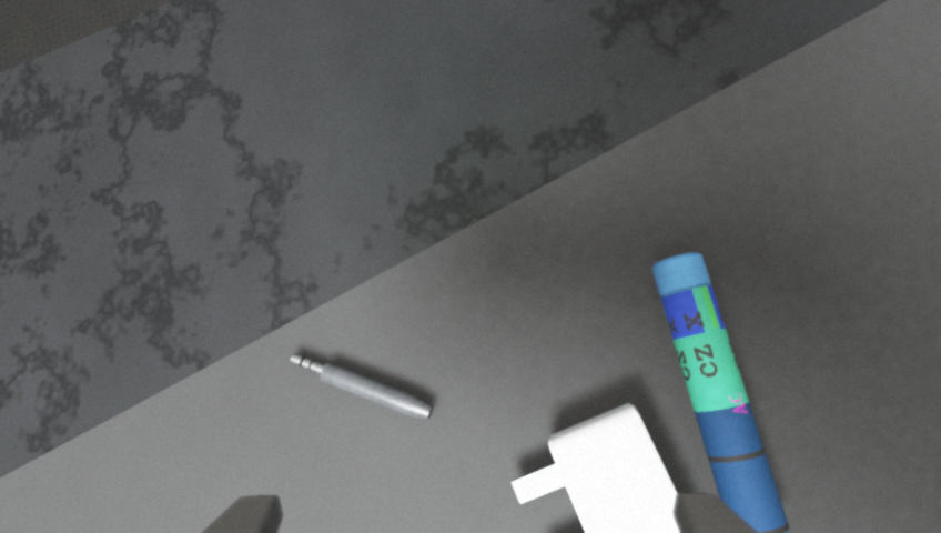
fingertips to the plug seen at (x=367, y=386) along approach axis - 8.5 centimeters.
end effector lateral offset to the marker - 6.8 centimeters right.
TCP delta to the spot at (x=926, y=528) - 12.3 centimeters right, 5.8 centimeters down, 4.5 centimeters forward.
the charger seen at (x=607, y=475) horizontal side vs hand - Right.
